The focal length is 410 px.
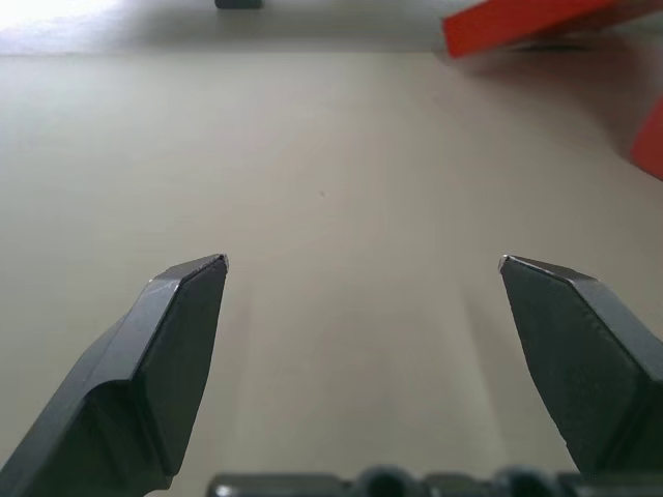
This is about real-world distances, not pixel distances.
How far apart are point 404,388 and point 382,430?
0.049 ft

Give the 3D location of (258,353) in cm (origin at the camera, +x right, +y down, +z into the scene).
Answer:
(-2.3, 3.2, 12.8)

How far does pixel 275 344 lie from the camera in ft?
0.43

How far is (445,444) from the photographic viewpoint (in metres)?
0.11

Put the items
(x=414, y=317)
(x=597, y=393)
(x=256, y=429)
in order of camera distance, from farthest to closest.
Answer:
(x=414, y=317), (x=256, y=429), (x=597, y=393)

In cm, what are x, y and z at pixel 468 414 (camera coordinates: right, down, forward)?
(4.0, 4.8, 11.9)

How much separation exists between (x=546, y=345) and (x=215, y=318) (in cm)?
7.2

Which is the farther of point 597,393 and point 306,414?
point 306,414

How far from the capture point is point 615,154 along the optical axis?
0.21 m

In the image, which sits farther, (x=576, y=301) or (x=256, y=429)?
(x=256, y=429)

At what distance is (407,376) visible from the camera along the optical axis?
0.13 m

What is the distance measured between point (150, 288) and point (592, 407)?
8.0 centimetres

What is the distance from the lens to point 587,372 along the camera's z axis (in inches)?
2.75

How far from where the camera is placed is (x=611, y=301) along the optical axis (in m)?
0.07

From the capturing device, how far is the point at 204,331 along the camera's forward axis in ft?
0.28

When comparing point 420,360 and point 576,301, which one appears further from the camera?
point 420,360

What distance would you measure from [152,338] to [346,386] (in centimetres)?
7.3

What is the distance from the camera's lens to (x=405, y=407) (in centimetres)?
12.0

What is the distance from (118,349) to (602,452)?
0.261 ft

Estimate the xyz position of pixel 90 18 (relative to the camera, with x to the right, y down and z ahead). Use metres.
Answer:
(-0.207, -0.202, 0.349)

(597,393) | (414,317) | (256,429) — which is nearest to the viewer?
(597,393)

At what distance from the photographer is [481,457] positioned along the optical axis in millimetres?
110

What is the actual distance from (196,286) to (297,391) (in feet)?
0.18
